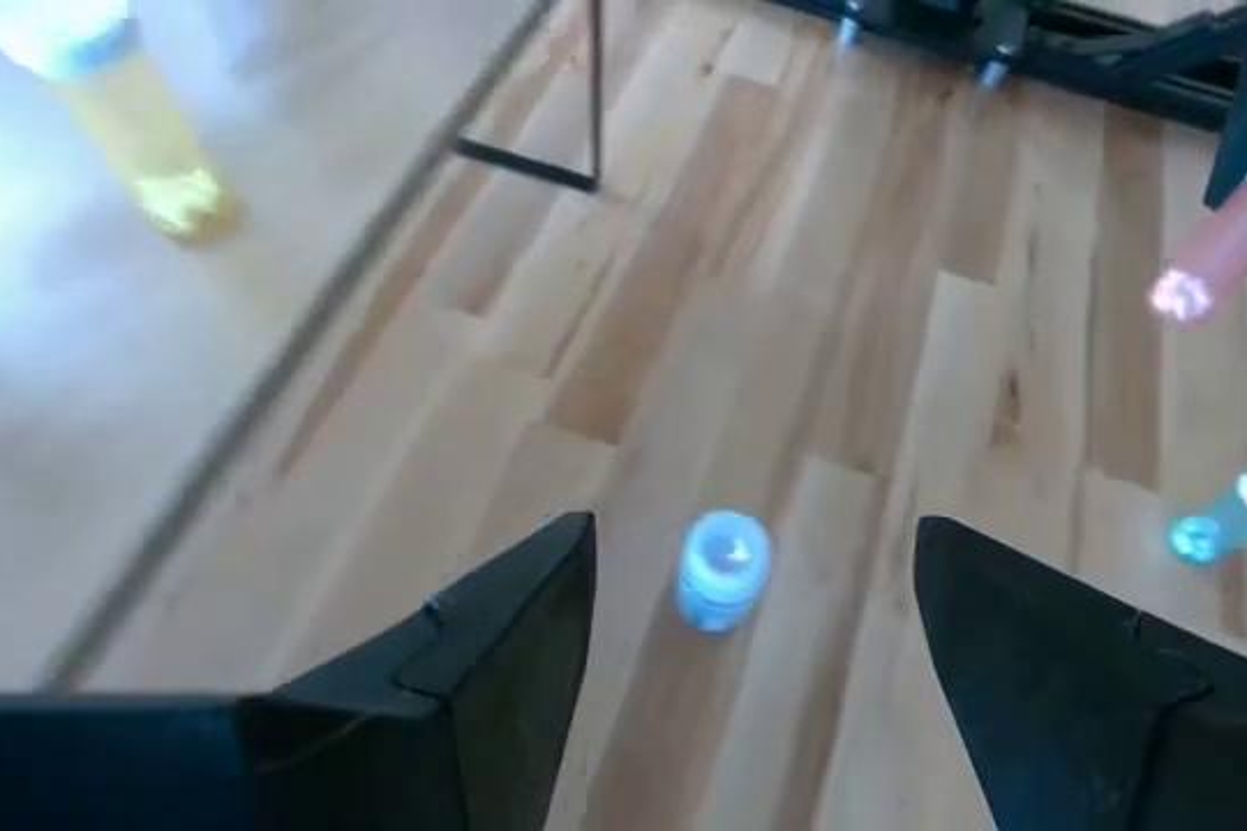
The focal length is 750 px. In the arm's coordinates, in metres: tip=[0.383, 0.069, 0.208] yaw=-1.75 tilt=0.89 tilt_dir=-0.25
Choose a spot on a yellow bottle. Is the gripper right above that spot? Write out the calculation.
Yellow bottle: at (68, 38)
Spot straight below the gripper: (682, 750)
Offset right in the image ≈ -0.152 m
Offset up in the image ≈ 0.120 m
Image right, in the arm's axes = (cos(yaw), sin(yaw)) = (cos(-1.75), sin(-1.75)) = (-0.178, -0.984)
Image up, in the arm's axes = (-sin(yaw), cos(yaw)) = (0.984, -0.178)
Move = offset right × image right + offset up × image up = -0.152 × (-0.178, -0.984) + 0.120 × (0.984, -0.178) = (0.145, 0.128) m
Goal = tip + move = (0.383, 0.069) + (0.145, 0.128) = (0.528, 0.197) m
Length of the move = √(0.145² + 0.128²) = 0.193 m
Lined up (within 0.02 m)? 0.193 ≥ 0.02, so no
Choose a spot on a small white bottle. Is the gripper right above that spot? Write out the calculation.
Small white bottle: at (726, 550)
Spot straight below the gripper: (682, 750)
Offset right in the image ≈ 0.012 m
Offset up in the image ≈ 0.061 m
Image right, in the arm's axes = (cos(yaw), sin(yaw)) = (cos(-1.75), sin(-1.75)) = (-0.178, -0.984)
Image up, in the arm's axes = (-sin(yaw), cos(yaw)) = (0.984, -0.178)
Move = offset right × image right + offset up × image up = 0.012 × (-0.178, -0.984) + 0.061 × (0.984, -0.178) = (0.058, -0.023) m
Goal = tip + move = (0.383, 0.069) + (0.058, -0.023) = (0.441, 0.046) m
Length of the move = √(0.058² + (-0.023)²) = 0.062 m
Lined up (within 0.02 m)? 0.062 ≥ 0.02, so no
